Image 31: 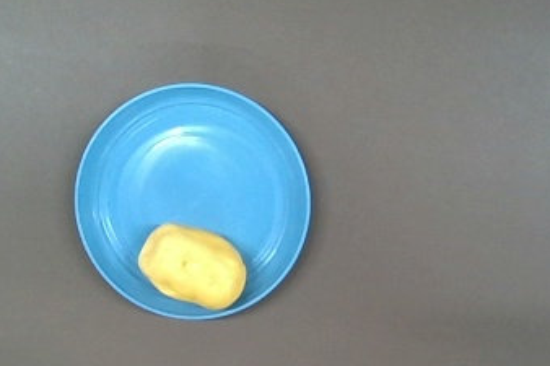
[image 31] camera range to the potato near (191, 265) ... 20.0 inches
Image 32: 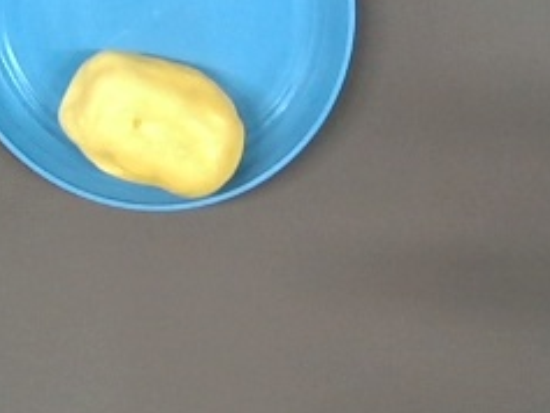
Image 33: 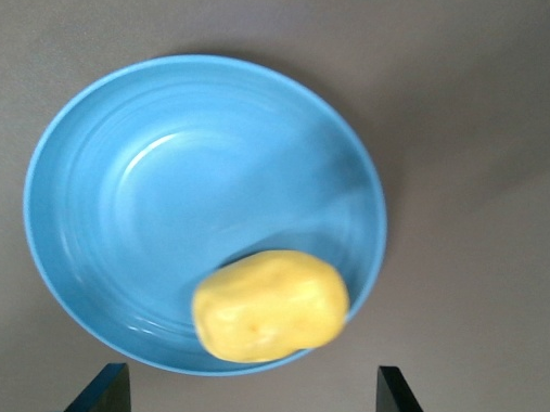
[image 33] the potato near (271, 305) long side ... 3.5 inches
